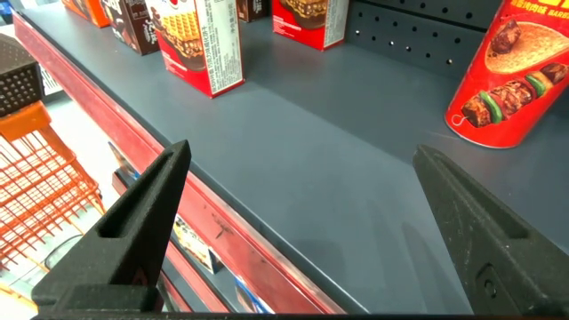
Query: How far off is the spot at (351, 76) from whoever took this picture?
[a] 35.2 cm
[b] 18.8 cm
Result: [a] 35.2 cm
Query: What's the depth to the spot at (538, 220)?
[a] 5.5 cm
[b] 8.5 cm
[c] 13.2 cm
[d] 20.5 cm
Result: [d] 20.5 cm
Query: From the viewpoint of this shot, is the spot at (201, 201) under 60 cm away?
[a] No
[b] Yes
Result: [b] Yes
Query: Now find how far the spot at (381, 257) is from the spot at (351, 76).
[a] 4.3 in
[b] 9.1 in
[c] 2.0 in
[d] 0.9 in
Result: [b] 9.1 in
